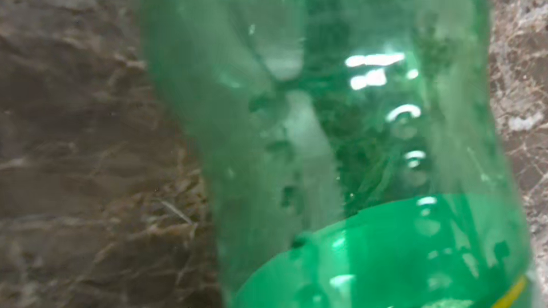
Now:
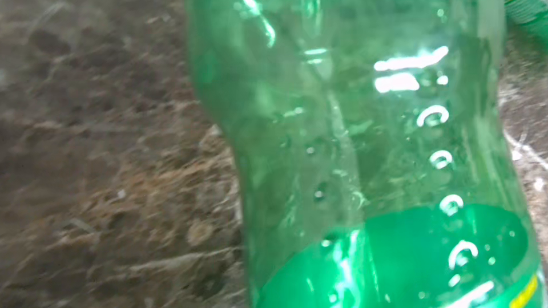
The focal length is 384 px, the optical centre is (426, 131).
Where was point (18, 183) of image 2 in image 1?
[102, 144]
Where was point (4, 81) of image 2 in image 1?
out of view
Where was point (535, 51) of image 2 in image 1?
out of view
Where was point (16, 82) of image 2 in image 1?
out of view
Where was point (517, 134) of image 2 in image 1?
out of view
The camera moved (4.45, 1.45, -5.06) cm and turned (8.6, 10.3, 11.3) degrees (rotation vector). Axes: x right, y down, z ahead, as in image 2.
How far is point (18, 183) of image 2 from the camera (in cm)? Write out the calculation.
In image 1: (102, 144)
Lens distortion: small
Corrected for the turn = (102, 144) rotated by (-8.6, -10.3, -11.3) degrees = (-35, 298)
Parallax in y = 298 - 183 = 115 px
Pixels from centre = 298 - 131 = 167 px
Depth = (focal length × move down - pixels from centre × move ahead) / parallax = (384 × 1.45 - 167 × (-5.06)) / 115 = (556.8 - (-845.02)) / 115 = 1401.82 / 115 = 12.2 cm
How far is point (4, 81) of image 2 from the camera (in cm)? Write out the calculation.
In image 1: out of view, so can't triangulate
Estimated depth ≈ 12.2 cm
